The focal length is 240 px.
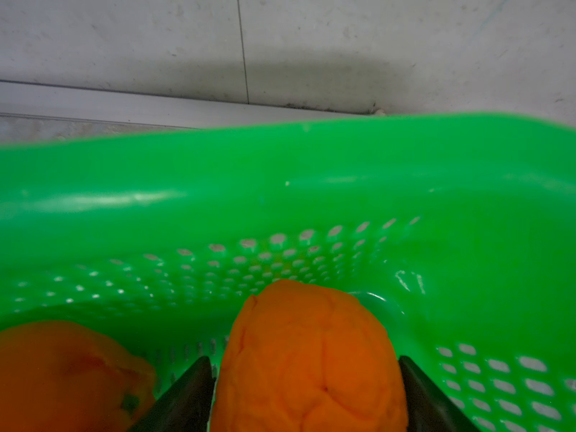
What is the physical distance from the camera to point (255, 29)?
13.6cm

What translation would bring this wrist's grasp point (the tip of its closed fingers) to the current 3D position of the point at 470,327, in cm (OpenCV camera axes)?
(6.9, -1.3, 0.1)

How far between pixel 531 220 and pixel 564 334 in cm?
4.0

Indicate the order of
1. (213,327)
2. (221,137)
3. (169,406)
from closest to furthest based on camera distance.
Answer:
(221,137)
(169,406)
(213,327)

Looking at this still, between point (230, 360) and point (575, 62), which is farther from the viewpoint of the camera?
point (575, 62)

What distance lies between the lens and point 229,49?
14.6 cm

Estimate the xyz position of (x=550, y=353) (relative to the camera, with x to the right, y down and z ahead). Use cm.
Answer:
(8.4, 4.1, 7.0)

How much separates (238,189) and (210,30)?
13.1cm

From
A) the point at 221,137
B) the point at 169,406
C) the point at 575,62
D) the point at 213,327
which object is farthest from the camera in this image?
the point at 575,62

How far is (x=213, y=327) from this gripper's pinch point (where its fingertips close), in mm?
49

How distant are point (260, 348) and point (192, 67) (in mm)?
157

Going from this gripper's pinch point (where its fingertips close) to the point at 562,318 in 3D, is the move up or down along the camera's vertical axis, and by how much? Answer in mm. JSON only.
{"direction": "up", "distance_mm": 29}

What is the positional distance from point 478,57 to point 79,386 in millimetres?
230

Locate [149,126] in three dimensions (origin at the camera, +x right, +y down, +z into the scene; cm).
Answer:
(-8.6, -5.1, 15.9)

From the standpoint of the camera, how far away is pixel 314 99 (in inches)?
6.83

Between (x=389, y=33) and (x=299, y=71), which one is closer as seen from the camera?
(x=389, y=33)

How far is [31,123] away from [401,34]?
21.7 centimetres

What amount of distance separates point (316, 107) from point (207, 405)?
17.3 centimetres

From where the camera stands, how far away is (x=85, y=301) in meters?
0.080

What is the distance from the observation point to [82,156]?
43mm

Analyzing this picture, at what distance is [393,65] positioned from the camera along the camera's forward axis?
0.486 feet

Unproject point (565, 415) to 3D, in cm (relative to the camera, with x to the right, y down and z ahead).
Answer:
(8.9, 6.0, 7.0)

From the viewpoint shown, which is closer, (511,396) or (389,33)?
(511,396)

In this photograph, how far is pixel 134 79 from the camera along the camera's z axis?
0.164 metres

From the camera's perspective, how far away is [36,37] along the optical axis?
14.3cm

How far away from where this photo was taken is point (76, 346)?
82 millimetres

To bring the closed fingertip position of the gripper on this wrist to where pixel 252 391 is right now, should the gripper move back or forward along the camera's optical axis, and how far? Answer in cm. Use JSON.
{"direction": "back", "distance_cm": 2.8}
